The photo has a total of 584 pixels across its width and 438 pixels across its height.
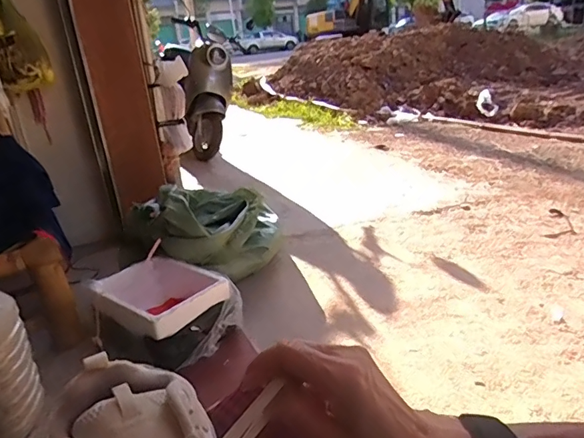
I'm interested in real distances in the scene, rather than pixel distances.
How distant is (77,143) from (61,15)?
0.46 metres

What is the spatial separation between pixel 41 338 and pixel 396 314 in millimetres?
1047

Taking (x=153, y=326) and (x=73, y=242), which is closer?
(x=153, y=326)

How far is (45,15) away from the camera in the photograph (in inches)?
66.70

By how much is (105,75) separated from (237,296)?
1.08 m

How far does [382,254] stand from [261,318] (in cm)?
69.5

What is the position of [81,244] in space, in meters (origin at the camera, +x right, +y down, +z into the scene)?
(-0.875, 0.107, 2.001)

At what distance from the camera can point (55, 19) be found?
5.617ft

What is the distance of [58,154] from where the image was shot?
1884 mm

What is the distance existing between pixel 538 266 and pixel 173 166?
154.6cm

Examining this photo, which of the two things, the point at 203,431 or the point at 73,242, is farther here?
the point at 73,242

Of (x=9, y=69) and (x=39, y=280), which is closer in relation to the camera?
(x=39, y=280)

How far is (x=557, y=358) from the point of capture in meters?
1.29

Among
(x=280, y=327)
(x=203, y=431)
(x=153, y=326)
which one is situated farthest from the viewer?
(x=280, y=327)

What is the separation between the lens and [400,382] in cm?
118.6

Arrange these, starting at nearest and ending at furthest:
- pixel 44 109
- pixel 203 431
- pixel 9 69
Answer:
pixel 203 431
pixel 9 69
pixel 44 109

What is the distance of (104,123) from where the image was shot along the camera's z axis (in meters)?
1.88

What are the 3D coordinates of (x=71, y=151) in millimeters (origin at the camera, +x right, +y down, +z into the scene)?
(-865, -266, 1889)

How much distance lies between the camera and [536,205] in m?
2.39

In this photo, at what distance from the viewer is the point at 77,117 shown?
6.040ft

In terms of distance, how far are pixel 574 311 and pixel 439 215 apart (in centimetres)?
90.8

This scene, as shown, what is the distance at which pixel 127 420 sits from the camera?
0.32m

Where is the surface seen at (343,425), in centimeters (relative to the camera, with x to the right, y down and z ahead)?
(3.2, 13.0, 30.2)
